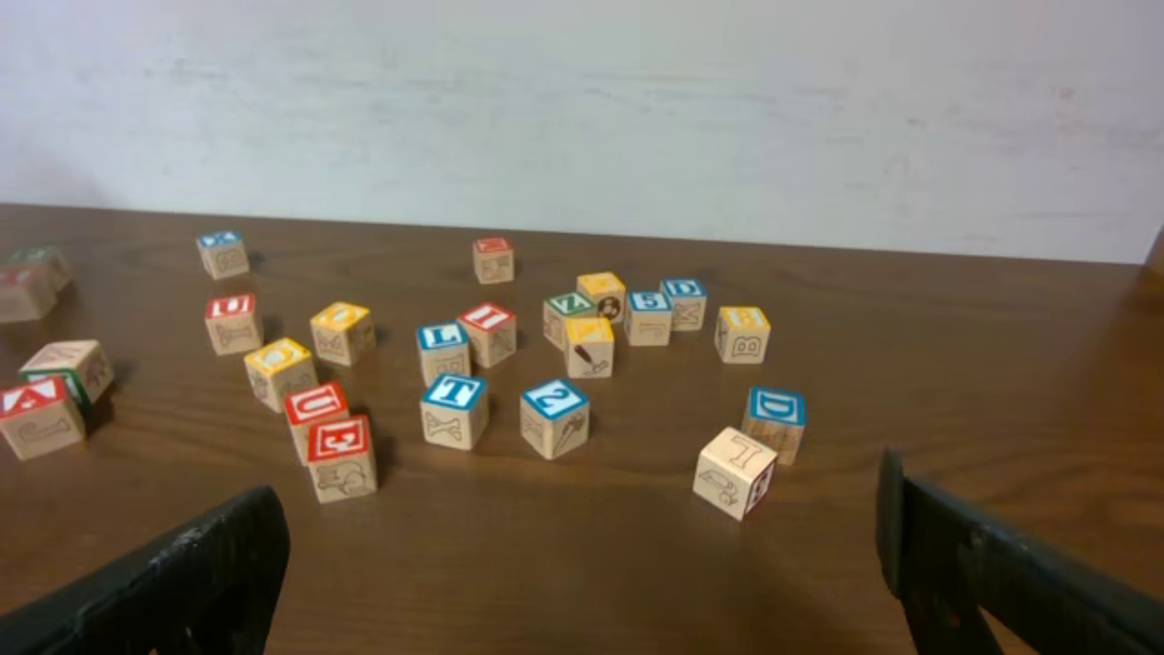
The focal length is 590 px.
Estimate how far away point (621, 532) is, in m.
0.30
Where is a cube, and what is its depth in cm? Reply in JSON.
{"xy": [455, 403], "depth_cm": 33.2}
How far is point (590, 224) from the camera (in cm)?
62.0
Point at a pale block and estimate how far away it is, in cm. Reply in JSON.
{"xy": [341, 453], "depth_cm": 29.6}
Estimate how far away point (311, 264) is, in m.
0.54
